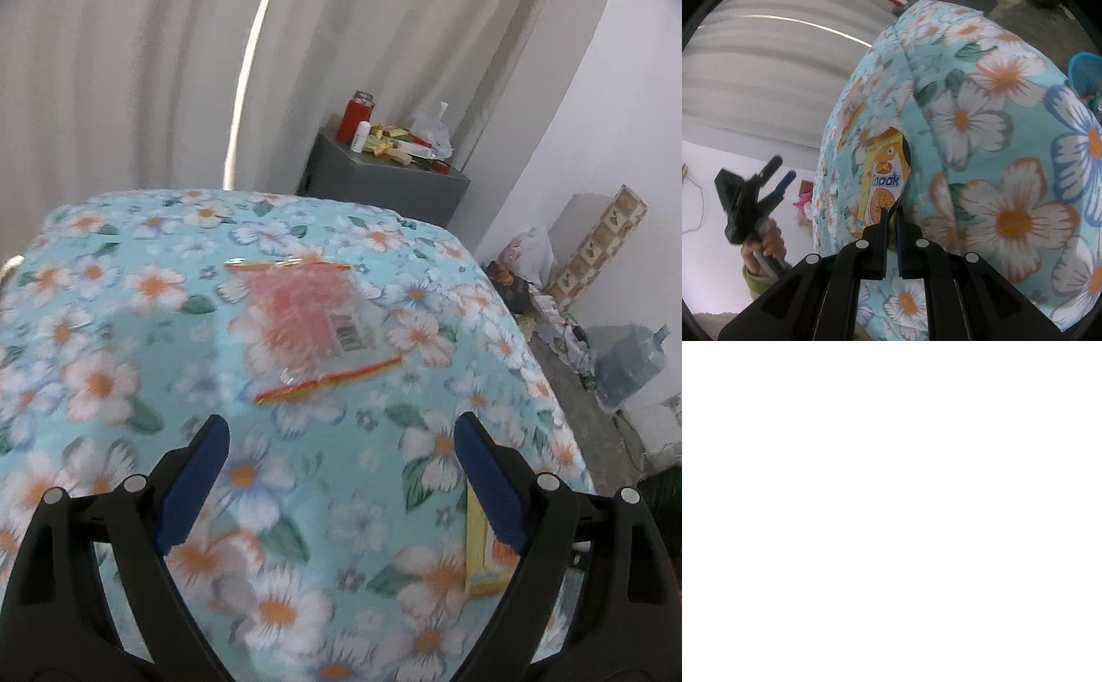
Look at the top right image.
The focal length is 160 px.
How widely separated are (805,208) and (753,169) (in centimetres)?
62.0

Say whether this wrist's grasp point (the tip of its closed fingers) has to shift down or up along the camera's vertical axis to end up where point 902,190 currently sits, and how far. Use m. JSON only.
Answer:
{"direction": "up", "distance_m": 0.022}

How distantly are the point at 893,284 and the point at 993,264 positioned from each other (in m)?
0.090

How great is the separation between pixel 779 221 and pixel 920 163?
5.804ft

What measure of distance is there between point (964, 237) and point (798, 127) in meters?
1.440

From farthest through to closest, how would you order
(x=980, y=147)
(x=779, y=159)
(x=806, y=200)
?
(x=806, y=200)
(x=779, y=159)
(x=980, y=147)

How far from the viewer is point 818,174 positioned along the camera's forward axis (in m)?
0.486

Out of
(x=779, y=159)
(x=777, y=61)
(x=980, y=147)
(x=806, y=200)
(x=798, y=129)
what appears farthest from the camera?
(x=806, y=200)

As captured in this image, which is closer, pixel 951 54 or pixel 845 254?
pixel 845 254

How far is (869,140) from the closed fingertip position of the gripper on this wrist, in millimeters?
106

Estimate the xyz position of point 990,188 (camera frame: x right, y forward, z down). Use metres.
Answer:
(0.058, 0.081, 0.009)

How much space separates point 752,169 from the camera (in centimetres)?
104.5

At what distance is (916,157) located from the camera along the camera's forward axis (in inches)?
5.14

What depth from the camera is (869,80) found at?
273mm

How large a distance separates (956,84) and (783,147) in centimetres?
148.4

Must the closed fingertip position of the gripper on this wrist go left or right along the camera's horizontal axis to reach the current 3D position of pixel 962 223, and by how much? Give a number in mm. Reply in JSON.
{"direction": "right", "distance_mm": 44}

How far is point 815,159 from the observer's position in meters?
1.359

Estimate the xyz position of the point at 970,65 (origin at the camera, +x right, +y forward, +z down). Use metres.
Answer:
(0.068, 0.101, -0.091)

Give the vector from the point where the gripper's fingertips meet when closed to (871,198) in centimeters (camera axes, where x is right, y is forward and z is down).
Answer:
(-1.9, 1.5, -1.4)

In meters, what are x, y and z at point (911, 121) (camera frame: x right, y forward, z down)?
(0.019, 0.140, -0.047)

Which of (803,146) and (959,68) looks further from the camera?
(803,146)

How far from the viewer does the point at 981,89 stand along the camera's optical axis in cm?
9.3

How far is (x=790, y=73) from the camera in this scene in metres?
0.805

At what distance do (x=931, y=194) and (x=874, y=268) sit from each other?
0.226ft

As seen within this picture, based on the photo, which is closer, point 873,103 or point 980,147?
point 980,147

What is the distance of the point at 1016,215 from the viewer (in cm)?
6.4

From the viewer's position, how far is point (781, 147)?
46.47 inches
